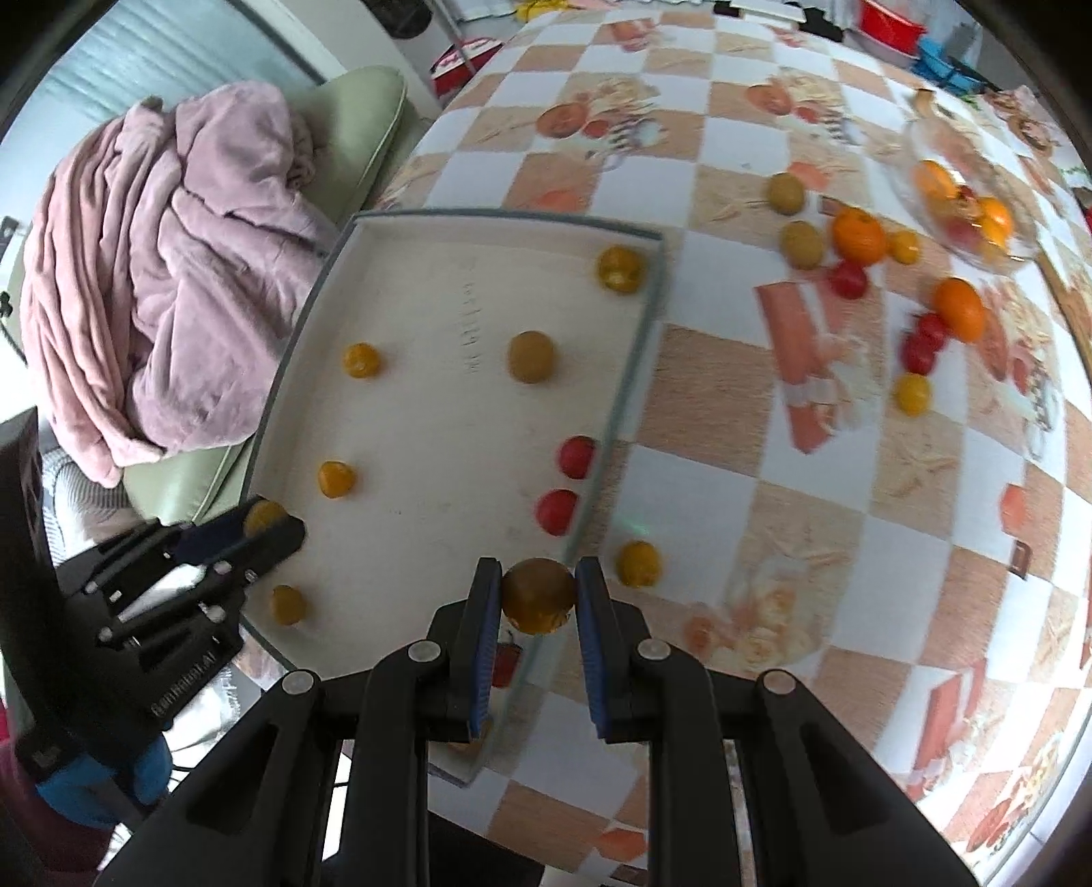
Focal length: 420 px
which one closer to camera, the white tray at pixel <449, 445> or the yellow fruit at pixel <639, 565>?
the yellow fruit

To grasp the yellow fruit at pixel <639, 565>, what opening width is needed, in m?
around 0.020 m

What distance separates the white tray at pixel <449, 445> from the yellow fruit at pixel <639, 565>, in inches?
around 4.6 in

